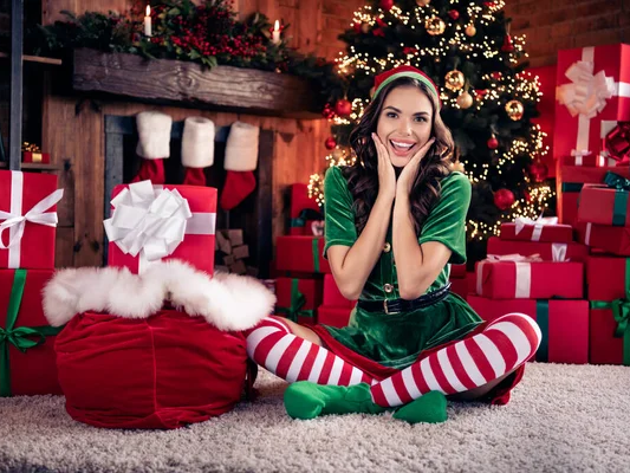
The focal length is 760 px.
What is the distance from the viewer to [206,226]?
6.78 feet

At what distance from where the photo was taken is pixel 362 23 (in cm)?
422

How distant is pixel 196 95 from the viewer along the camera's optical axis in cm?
411

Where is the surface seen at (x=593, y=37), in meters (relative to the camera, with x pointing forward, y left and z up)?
(4.48, -1.64, 1.17)

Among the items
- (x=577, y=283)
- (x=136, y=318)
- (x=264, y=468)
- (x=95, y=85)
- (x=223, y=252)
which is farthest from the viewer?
(x=223, y=252)

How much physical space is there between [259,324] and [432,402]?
54 cm

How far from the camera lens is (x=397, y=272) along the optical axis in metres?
2.14

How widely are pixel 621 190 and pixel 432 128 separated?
118 centimetres

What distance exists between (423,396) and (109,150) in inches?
102

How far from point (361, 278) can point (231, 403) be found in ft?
1.65

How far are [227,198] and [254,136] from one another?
397mm

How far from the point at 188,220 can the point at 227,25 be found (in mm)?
2385

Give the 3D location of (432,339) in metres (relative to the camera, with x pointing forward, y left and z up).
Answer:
(2.18, -0.33, -0.30)

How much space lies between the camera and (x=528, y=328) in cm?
201

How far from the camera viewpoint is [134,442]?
1791 mm

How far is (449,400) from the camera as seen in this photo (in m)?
2.25

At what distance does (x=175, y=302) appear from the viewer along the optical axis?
76.8 inches

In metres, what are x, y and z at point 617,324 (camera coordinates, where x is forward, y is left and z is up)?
(3.05, -1.21, -0.35)

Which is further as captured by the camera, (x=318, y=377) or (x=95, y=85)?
(x=95, y=85)

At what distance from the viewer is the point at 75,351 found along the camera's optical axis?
193 cm

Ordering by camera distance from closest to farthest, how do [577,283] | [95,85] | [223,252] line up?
[577,283]
[95,85]
[223,252]

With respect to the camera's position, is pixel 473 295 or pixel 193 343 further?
pixel 473 295

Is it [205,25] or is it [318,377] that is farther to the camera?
[205,25]
